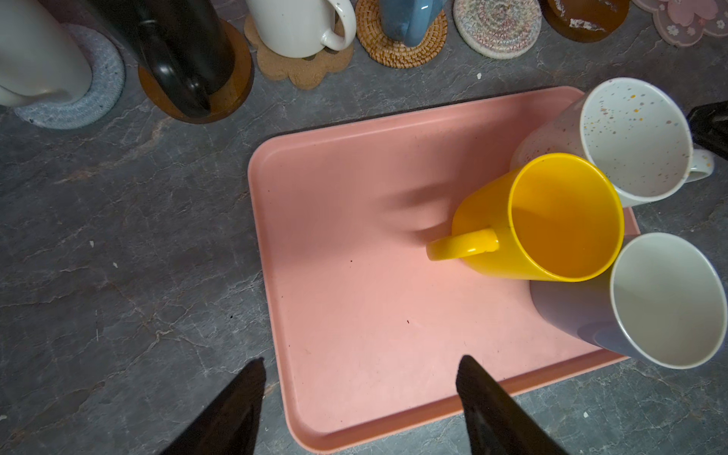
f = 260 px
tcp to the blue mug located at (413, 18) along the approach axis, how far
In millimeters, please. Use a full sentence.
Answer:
Projected onto the approach axis, the distance from the fingertips to the blue mug located at (413, 18) comes to 191 millimeters.
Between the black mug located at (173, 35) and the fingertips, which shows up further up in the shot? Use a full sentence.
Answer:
The black mug located at (173, 35) is further up in the shot.
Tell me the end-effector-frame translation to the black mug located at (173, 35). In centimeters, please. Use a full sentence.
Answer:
In the end effector's own frame, reaching the black mug located at (173, 35) takes a move of 13.8 centimeters to the left, 12.1 centimeters up and 17.2 centimeters forward.
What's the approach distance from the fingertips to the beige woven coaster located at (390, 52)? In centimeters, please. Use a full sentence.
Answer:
Projected onto the approach axis, the distance from the fingertips to the beige woven coaster located at (390, 52) comes to 27.3 centimeters.
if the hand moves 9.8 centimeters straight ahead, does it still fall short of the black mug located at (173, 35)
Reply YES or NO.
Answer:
YES
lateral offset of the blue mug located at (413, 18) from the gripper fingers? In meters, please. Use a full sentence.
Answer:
To be in line with the blue mug located at (413, 18), the fingertips should slide 0.045 meters to the right.
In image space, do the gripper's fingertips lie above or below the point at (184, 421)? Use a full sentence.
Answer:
The gripper's fingertips appear above the point at (184, 421) in the photo.
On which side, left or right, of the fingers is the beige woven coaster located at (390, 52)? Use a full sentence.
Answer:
With the gripper as reference, the beige woven coaster located at (390, 52) sits to the right.
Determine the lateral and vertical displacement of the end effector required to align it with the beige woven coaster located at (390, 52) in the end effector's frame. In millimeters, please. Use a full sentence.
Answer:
To line the gripper up with the beige woven coaster located at (390, 52) in its own frame, it should move 36 millimeters to the right and 120 millimeters up.
